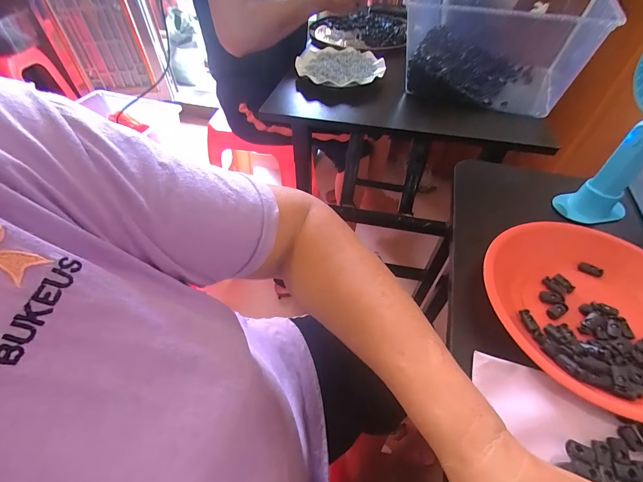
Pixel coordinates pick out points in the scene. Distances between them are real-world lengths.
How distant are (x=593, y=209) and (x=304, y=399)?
0.44 m

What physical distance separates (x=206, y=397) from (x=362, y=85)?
59.2 centimetres

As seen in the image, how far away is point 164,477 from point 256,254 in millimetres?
144

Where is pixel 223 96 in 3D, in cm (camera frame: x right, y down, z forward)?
(-28.2, -41.8, 89.9)

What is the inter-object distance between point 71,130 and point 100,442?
0.15m

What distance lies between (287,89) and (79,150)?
528 mm

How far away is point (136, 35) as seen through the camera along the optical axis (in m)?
1.69

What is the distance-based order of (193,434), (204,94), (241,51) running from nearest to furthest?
(193,434)
(241,51)
(204,94)

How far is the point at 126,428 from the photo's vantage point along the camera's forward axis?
152 millimetres

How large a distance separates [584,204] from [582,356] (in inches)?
8.92

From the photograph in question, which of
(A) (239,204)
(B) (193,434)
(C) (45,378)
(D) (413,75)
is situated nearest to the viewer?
(C) (45,378)

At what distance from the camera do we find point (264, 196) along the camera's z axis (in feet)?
0.83

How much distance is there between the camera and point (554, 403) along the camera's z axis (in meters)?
0.25

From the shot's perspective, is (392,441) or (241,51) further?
(392,441)

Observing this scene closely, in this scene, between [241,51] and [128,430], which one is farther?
[241,51]

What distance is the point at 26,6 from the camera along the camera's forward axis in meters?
1.48

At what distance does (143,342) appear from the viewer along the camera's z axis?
0.17 metres

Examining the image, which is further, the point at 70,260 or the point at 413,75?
the point at 413,75

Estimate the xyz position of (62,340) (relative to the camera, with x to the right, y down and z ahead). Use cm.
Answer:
(-11.6, 4.4, 13.9)

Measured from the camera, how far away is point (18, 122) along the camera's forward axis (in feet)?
0.47

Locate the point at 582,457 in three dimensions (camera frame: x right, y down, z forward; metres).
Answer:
(0.184, 0.153, 0.219)

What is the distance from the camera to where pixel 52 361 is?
0.14 m

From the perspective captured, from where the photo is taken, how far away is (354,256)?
258mm
